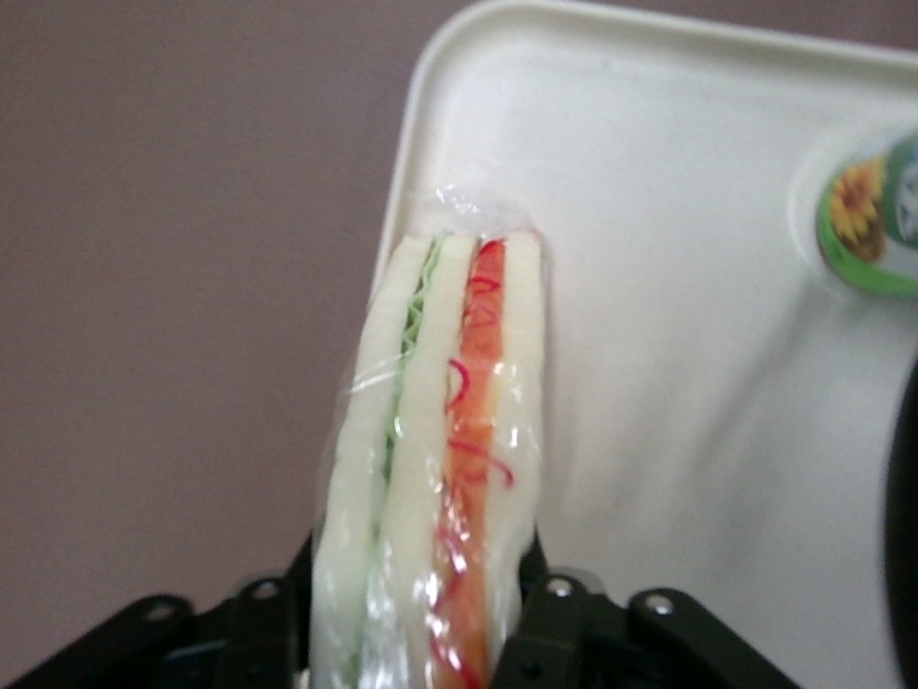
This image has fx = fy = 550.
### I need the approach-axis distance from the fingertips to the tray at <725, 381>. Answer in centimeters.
3.2

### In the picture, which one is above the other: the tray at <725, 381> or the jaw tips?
the tray at <725, 381>

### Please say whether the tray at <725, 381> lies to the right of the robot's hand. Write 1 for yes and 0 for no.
1

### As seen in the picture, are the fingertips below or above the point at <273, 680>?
above

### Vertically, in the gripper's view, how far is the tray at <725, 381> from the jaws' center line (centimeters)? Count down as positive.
-3.8

